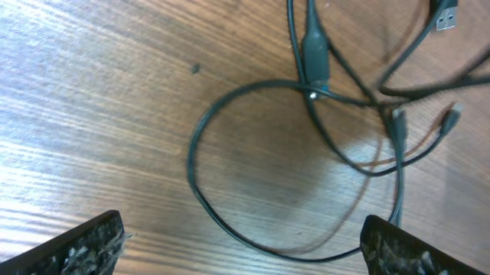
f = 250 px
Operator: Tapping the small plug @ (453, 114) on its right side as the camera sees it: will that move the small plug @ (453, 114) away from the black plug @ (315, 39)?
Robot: no
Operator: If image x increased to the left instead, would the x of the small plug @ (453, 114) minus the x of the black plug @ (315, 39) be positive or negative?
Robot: negative
